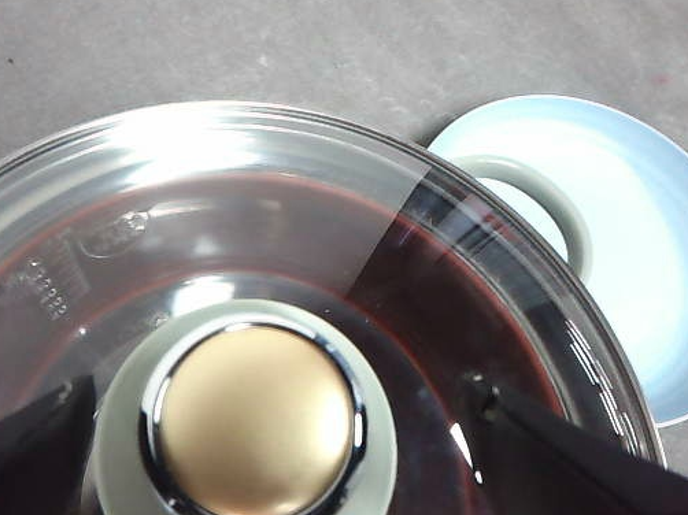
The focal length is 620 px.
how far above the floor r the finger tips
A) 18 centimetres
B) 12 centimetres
A

